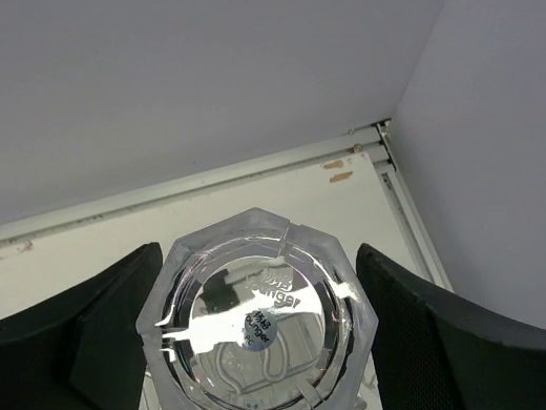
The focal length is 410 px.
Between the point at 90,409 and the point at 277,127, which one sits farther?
the point at 277,127

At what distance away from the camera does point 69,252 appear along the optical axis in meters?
0.498

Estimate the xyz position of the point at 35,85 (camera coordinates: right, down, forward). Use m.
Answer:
(-0.201, -0.101, 0.339)

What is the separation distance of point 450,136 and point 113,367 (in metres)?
0.435

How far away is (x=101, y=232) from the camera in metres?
0.508

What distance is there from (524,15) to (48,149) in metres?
0.446

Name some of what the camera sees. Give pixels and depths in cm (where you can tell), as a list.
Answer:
- clear glass (217,352)
- small round sticker (254,325): 13.2 cm

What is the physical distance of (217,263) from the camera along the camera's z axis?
135 millimetres

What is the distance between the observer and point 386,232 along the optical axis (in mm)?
506

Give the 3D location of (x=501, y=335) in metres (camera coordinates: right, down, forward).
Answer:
(0.037, 0.021, 0.067)

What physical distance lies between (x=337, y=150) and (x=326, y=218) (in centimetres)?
10.3

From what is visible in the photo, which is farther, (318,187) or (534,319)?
(318,187)

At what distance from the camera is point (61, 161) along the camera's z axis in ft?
1.457

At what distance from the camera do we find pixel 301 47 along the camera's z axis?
39.5 centimetres

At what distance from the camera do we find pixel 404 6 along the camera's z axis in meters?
0.385

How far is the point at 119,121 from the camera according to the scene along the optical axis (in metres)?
0.413

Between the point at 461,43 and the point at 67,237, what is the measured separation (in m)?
0.490

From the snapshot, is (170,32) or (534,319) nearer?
(170,32)
